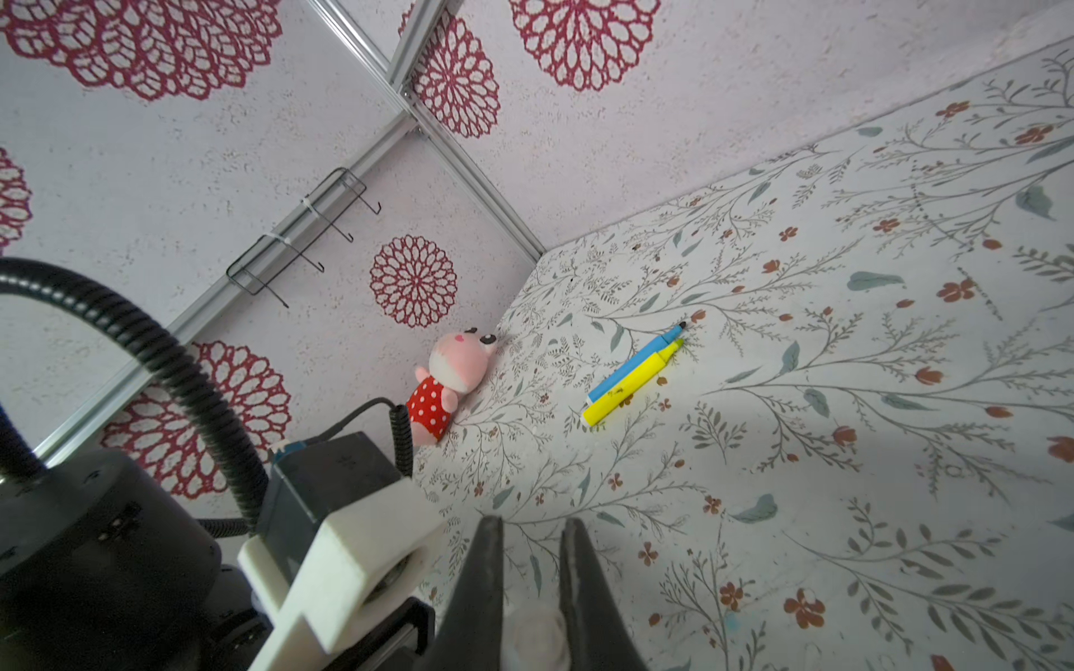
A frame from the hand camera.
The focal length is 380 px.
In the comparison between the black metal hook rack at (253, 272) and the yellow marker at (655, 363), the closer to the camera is the yellow marker.
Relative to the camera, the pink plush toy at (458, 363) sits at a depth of 586 millimetres.
